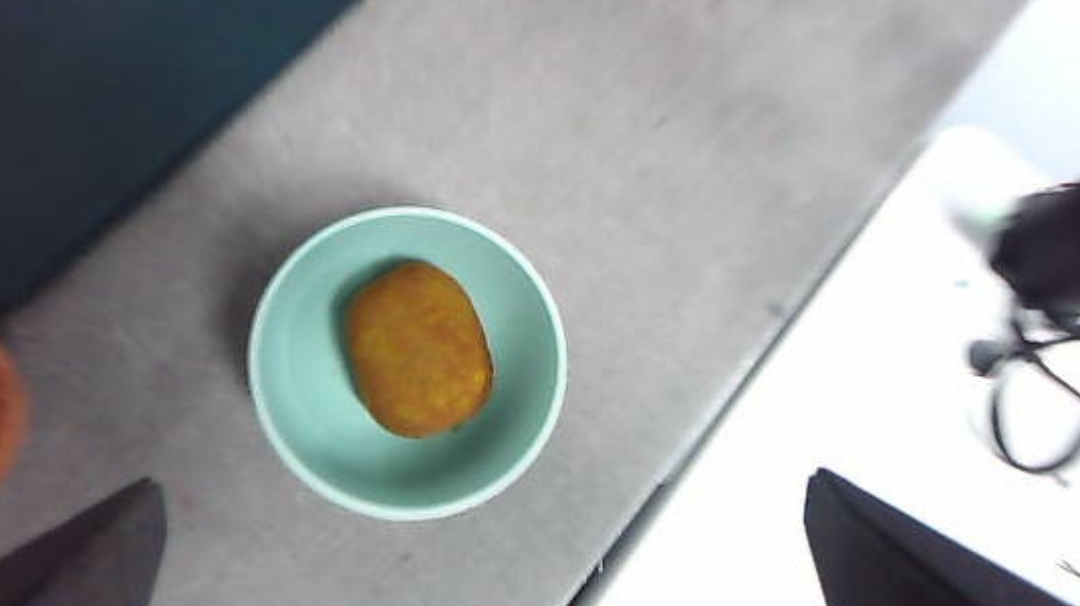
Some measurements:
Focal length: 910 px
the mint-teal bowl z-depth	36.3 cm
width of the mint-teal bowl	12.1 cm
